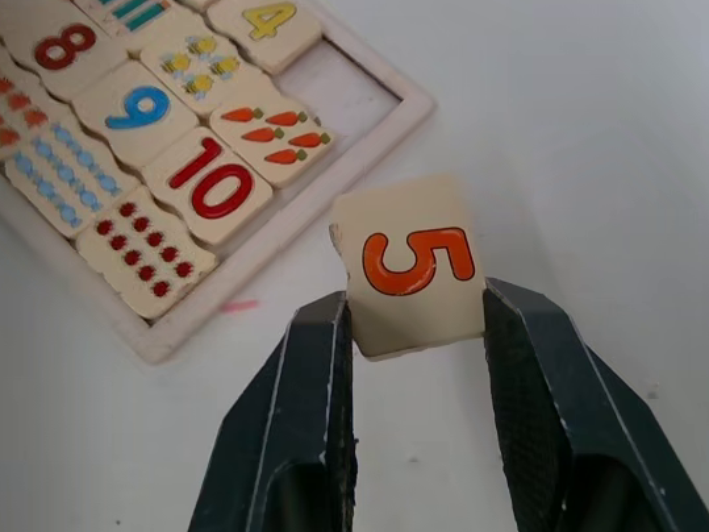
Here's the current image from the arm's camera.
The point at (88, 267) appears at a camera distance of 15.3 cm.
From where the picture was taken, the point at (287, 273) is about 16.0 cm away.
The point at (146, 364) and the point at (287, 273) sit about 4.8 cm from each other.
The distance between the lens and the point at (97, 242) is 15.5 cm.
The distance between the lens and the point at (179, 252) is 15.5 cm.
